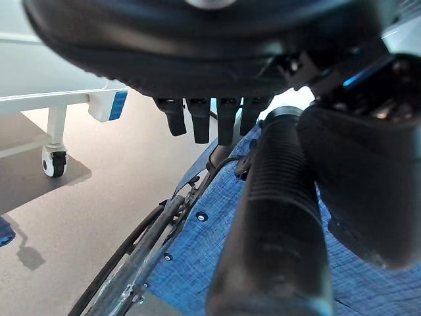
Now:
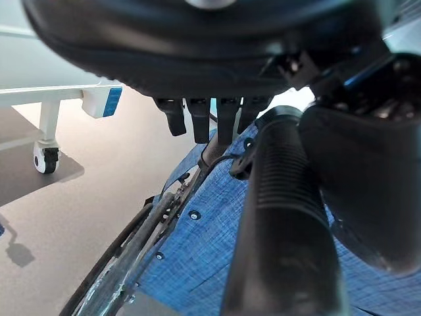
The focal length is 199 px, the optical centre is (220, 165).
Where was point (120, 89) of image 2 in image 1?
[125, 92]
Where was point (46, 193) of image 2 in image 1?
[55, 197]
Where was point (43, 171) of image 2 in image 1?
[51, 175]
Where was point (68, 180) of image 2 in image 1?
[75, 183]
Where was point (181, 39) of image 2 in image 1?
on the gripper
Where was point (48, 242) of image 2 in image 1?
[57, 245]
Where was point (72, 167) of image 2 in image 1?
[79, 170]
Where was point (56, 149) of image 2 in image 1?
[64, 152]
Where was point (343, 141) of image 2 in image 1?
on the gripper
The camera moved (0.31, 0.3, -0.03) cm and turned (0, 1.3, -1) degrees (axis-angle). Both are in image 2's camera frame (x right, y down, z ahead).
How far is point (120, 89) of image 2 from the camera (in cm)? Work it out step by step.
Match in image 1: (125, 92)
Lens distortion: small
With the camera's turn undone = (125, 92) rotated by (0, -1.3, 1) degrees = (121, 89)
Shift in x = 121 − 120 = 1 px, too small to triangulate
Depth ≈ 48.4 cm
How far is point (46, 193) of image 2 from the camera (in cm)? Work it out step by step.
Match in image 1: (55, 197)
Lens distortion: small
With the camera's turn undone = (55, 197) rotated by (0, -1.3, 1) degrees = (47, 195)
Shift in y = 195 − 193 = 2 px, too small to triangulate
Depth ≈ 61.5 cm
